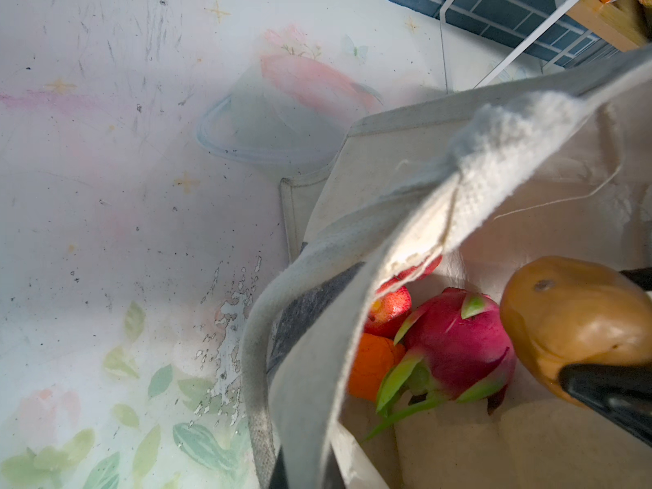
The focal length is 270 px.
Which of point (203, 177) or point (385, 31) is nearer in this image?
point (203, 177)

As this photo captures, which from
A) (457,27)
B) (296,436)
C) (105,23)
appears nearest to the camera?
(296,436)

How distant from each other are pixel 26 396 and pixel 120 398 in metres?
0.064

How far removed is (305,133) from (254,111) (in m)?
0.067

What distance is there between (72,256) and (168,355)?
0.376ft

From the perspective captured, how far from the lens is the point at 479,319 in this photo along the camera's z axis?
0.747 ft

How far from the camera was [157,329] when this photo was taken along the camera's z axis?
0.756ft

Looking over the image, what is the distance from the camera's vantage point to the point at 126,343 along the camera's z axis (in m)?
0.218

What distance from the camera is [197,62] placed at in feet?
1.044

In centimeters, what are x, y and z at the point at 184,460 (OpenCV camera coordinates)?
(-12.2, 17.3, 21.3)

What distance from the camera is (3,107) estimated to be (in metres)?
0.226

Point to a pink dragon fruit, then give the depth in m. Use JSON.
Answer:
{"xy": [455, 339], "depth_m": 0.224}

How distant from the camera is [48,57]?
252mm

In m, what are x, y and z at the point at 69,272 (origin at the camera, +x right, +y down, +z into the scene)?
(-0.219, 0.022, 0.215)

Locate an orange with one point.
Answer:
(371,363)

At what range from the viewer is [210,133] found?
30.2 centimetres

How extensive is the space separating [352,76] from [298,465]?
1.501ft

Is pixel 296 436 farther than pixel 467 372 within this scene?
No

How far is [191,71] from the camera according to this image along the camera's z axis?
1.024ft
